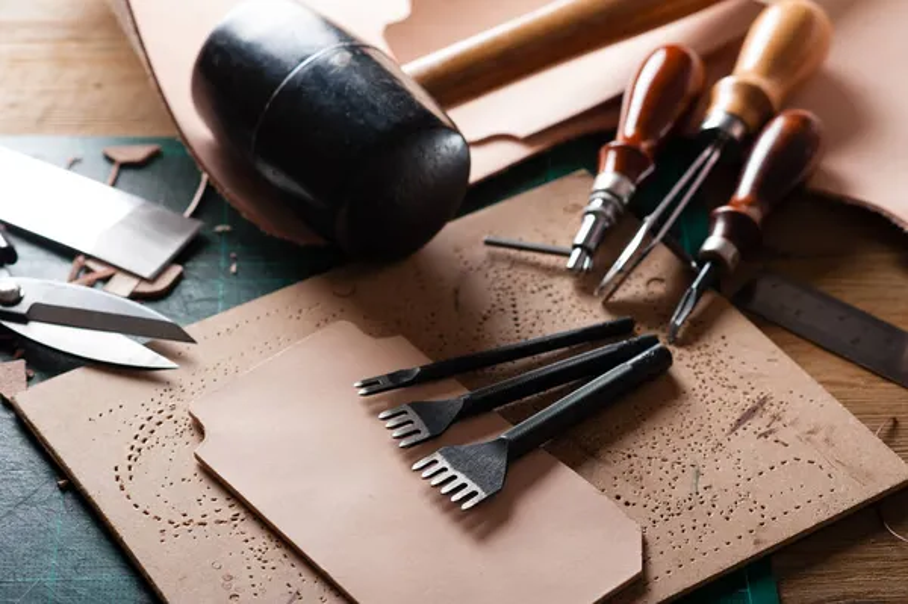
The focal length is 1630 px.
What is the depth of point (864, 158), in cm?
67.0
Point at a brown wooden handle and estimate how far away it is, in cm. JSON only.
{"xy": [653, 109], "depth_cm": 64.1}
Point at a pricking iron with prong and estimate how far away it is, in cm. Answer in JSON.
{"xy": [492, 356], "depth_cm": 58.0}
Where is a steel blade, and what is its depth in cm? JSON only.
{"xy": [91, 311], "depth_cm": 57.1}
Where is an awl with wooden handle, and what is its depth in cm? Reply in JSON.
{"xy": [754, 202], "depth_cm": 62.4}
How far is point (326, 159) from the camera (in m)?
0.588
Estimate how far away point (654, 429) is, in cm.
57.0
